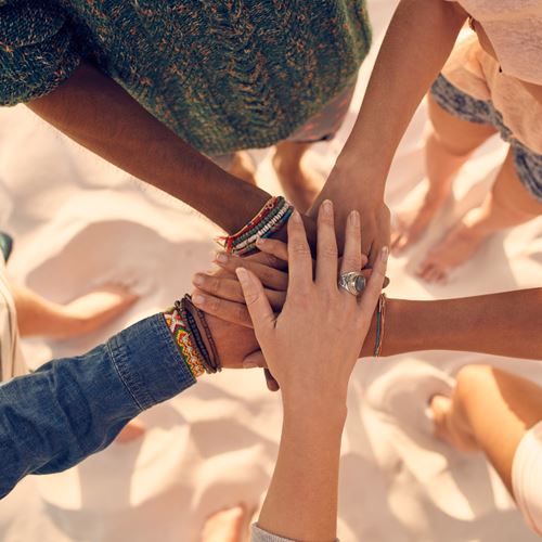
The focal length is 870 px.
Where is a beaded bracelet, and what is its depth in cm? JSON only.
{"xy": [258, 227], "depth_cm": 86.3}
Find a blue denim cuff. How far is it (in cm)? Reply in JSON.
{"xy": [150, 362], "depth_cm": 80.7}
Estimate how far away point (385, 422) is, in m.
1.167
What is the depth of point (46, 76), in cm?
72.9
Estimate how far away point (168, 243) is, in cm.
126.9
